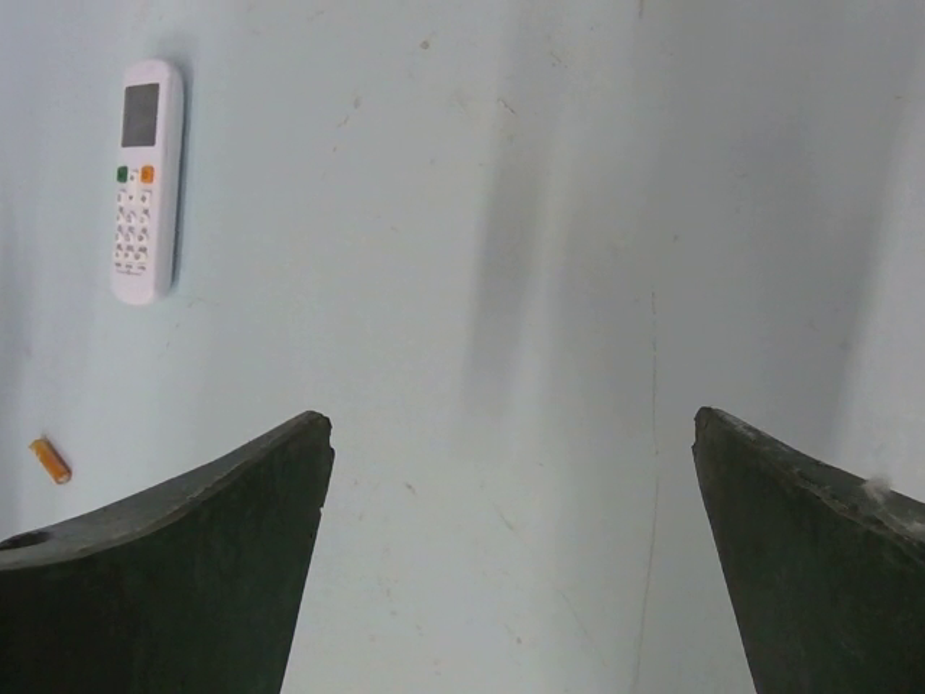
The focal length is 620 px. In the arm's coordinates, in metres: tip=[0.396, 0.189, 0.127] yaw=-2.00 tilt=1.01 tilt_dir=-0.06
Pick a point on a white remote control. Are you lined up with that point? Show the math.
White remote control: at (153, 114)
Going straight down, the gripper lands at: (652, 399)
Gap right in the image ≈ -0.283 m
Gap up in the image ≈ 0.159 m
Image right, in the arm's axes = (cos(yaw), sin(yaw)) = (cos(-2.00), sin(-2.00)) = (-0.416, -0.909)
Image up, in the arm's axes = (-sin(yaw), cos(yaw)) = (0.909, -0.416)
Move = gap right × image right + gap up × image up = -0.283 × (-0.416, -0.909) + 0.159 × (0.909, -0.416) = (0.262, 0.191) m
New position = tip + move = (0.396, 0.189) + (0.262, 0.191) = (0.658, 0.380) m
Length of the move = √(0.262² + 0.191²) = 0.324 m
Lined up (within 0.02 m)? 0.324 ≥ 0.02, so no
